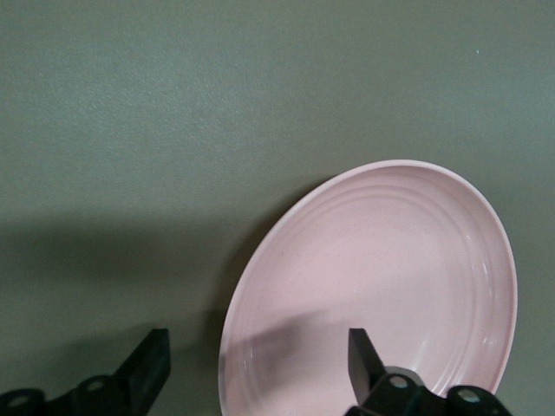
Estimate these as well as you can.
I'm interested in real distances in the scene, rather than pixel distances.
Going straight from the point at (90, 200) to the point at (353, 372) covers 13.5 centimetres.
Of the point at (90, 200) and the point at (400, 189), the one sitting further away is the point at (400, 189).
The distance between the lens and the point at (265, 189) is 17.6 centimetres.
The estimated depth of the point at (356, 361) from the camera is 13.1 centimetres.
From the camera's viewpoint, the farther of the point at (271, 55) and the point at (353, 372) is the point at (271, 55).
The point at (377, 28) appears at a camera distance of 19.2 centimetres.
